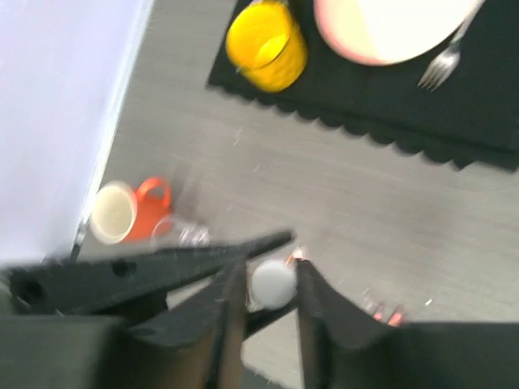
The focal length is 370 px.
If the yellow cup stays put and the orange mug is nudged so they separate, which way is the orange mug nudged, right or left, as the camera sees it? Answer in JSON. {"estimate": "left"}
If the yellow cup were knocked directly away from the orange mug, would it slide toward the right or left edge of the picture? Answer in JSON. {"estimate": "right"}
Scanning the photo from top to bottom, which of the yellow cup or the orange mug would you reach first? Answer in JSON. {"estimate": "the yellow cup"}
